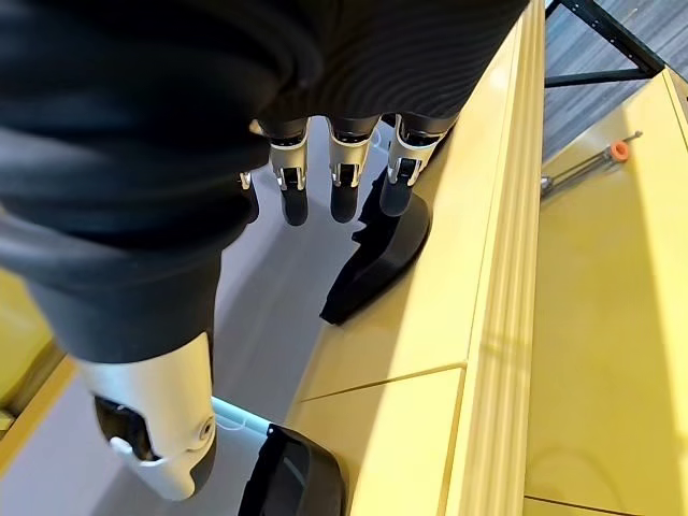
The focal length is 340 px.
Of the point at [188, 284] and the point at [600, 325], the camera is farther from the point at [600, 325].
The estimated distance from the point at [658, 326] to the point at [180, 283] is 21.5 inches.
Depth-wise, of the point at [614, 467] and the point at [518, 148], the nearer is the point at [518, 148].
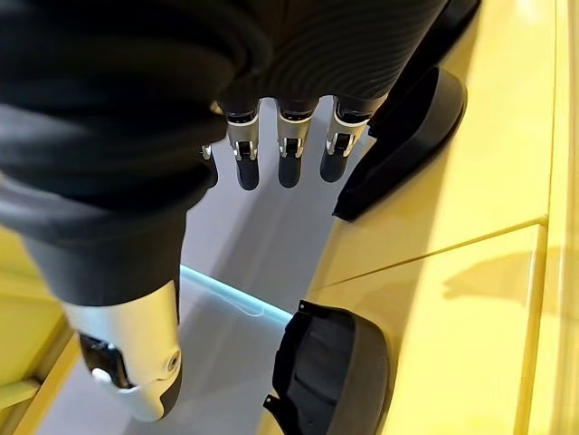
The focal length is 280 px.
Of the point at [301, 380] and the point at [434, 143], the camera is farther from the point at [301, 380].
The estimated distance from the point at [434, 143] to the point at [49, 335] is 23.1 inches.
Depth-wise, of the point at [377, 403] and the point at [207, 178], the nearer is the point at [207, 178].
